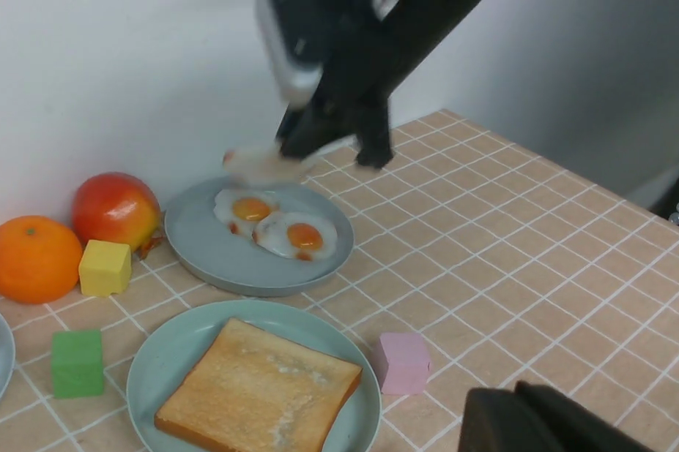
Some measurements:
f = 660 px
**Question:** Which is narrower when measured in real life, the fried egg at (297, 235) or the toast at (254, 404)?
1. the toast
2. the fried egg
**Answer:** 2

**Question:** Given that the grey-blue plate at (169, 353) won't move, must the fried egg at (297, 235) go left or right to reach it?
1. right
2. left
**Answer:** 2

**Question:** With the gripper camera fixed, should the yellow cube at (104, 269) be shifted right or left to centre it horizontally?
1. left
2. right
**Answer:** 2

